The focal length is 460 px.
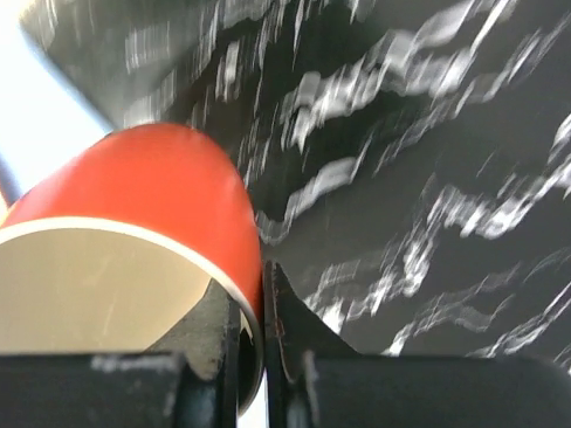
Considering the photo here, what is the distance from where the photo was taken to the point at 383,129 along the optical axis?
290mm

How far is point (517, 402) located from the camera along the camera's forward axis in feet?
0.11

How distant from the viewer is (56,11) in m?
0.25

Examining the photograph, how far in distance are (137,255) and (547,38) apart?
0.27 m

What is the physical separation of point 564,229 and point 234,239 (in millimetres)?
293

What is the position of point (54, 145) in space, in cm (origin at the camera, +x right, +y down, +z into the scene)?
(-14.1, -4.2, 27.0)

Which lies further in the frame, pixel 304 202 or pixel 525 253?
pixel 525 253

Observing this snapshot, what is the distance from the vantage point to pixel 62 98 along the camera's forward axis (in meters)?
0.26

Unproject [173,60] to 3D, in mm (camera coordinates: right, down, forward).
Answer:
(-65, -90, 262)

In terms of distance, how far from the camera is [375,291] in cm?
33.1

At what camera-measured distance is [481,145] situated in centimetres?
30.1

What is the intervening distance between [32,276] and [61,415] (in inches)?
4.82

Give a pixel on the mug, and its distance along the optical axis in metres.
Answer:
(149, 192), 0.112 metres

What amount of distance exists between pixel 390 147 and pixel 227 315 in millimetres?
223

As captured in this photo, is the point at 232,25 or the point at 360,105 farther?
the point at 360,105

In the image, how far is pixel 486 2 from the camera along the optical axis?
10.63 inches

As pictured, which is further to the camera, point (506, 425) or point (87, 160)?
point (87, 160)

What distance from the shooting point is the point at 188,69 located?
0.27 metres
